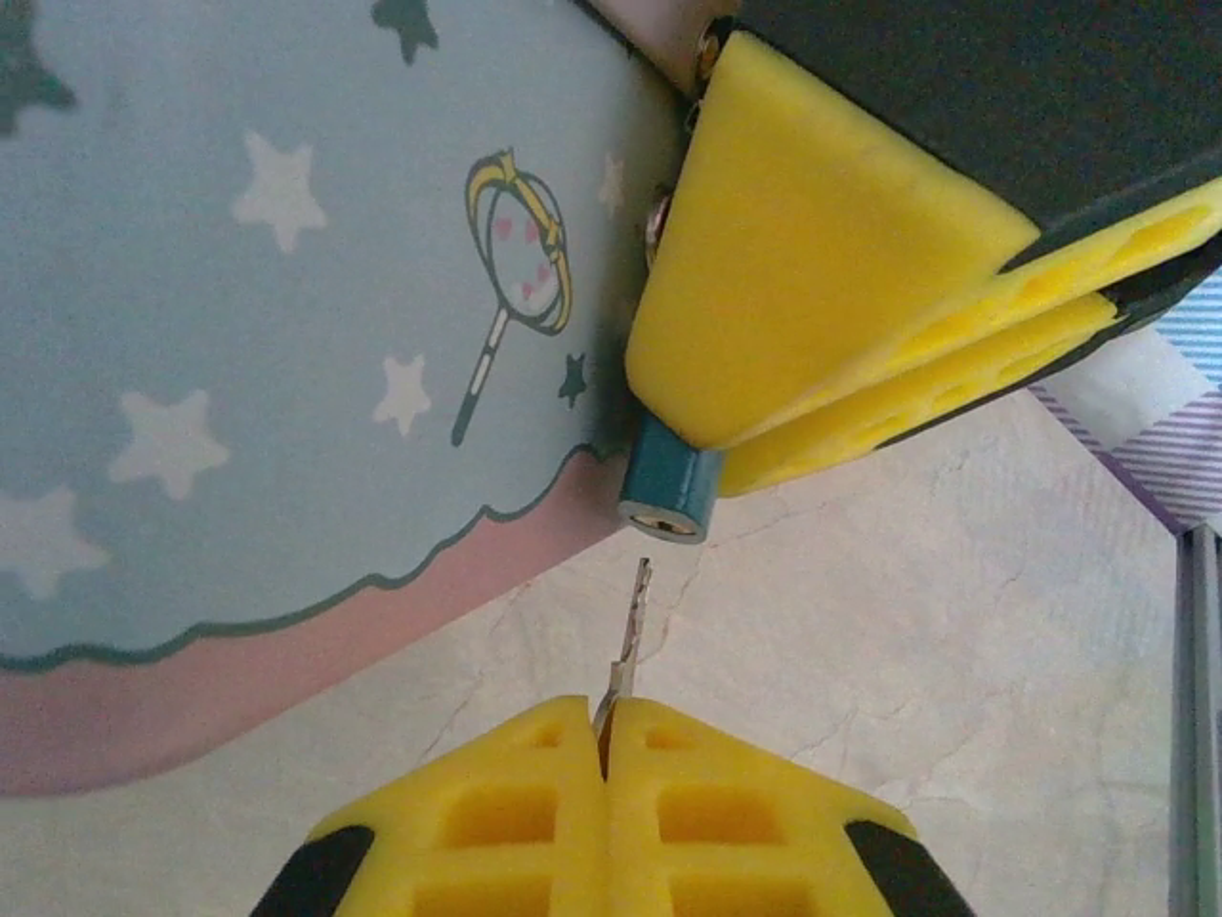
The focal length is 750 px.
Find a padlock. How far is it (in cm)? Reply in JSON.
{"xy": [667, 491], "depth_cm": 8.6}
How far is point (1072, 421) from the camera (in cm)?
63.2
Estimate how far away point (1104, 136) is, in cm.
6.3
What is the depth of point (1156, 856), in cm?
33.1
